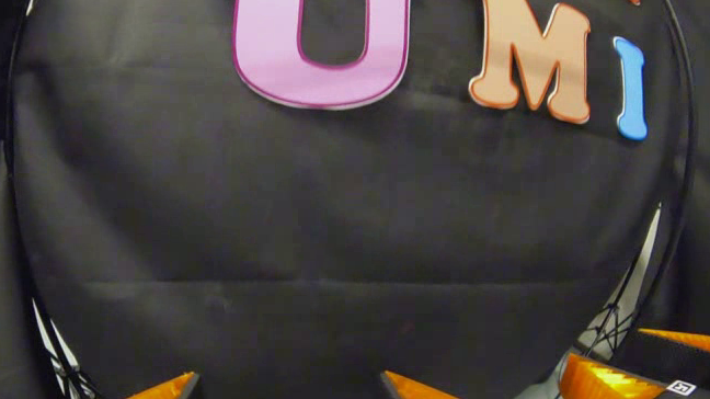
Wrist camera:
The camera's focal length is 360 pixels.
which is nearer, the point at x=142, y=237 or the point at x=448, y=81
the point at x=142, y=237
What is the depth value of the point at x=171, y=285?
about 16.8 inches
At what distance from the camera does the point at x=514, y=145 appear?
about 21.8 inches
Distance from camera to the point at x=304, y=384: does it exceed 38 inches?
no
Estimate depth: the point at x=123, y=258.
about 15.8 inches
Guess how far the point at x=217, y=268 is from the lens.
about 17.7 inches
